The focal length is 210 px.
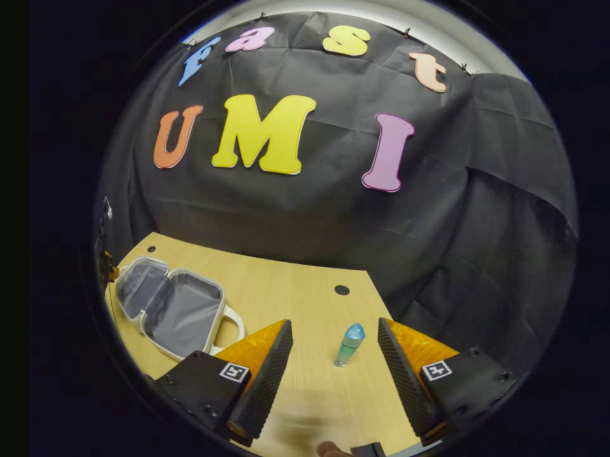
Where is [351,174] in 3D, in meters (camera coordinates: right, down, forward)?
(0.149, -0.207, 0.633)

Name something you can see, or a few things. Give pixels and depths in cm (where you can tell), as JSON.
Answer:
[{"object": "small blue-green bottle", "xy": [349, 345], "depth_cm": 30.9}, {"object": "suitcase", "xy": [173, 307]}]

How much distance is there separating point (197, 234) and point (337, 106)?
764 millimetres

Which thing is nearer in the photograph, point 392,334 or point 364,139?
point 392,334

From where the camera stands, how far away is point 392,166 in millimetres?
623

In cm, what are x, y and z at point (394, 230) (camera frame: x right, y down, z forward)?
(36.2, 0.6, 75.1)

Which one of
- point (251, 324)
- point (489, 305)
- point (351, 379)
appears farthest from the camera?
point (489, 305)

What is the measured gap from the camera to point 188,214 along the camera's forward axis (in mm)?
727

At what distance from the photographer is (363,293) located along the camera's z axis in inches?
26.16

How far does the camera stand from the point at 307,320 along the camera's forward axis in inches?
19.88

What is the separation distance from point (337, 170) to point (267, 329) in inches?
23.61

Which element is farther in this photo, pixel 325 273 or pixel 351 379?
pixel 325 273

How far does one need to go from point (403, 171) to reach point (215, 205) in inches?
27.91

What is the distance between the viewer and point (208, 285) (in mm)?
486

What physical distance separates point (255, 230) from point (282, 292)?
0.905 feet

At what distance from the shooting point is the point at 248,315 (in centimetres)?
47.8

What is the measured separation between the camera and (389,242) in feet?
2.531

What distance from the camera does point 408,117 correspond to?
0.566 metres
